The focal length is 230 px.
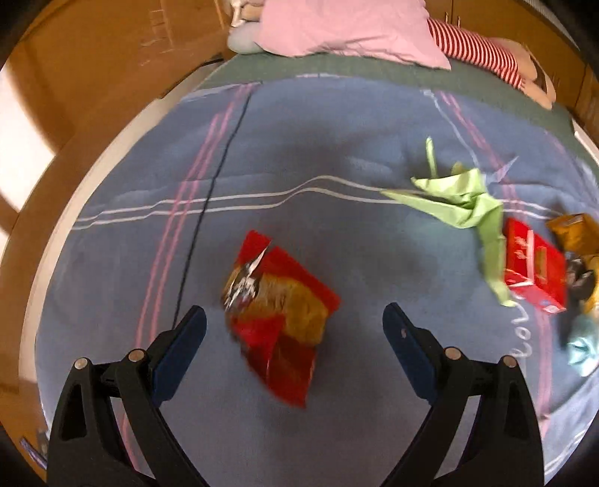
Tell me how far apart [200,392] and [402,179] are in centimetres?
23.6

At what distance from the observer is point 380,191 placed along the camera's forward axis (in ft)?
0.60

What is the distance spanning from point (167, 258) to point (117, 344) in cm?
9.5

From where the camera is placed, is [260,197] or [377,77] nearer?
[260,197]

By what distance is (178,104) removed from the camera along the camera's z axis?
0.35 metres

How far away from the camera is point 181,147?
260mm

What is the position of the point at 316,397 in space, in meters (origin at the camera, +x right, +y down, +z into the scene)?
(0.012, 0.093, 0.117)

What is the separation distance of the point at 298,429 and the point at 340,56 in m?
0.62

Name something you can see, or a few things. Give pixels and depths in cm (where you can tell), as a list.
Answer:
- flat red cardboard box [534, 268]
- crumpled light-green paper sheet [461, 204]: 14.2 cm
- crumpled snack packet [279, 311]: 11.5 cm
- pale blue scrap [582, 343]
- blue striped blanket [337, 157]: 21.0 cm
- yellow-orange wrapper [575, 230]

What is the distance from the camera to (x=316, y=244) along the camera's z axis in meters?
0.17

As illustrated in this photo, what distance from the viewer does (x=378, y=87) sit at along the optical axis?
11.35 inches

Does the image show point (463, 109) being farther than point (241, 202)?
Yes

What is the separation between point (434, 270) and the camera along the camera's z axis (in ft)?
0.48

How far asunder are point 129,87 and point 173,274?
39.9cm

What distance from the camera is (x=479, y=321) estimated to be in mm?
121

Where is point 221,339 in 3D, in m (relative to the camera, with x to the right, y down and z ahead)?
(-0.051, 0.065, 0.140)

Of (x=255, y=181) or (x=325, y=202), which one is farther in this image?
(x=255, y=181)

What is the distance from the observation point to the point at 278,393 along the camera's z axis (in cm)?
10.4
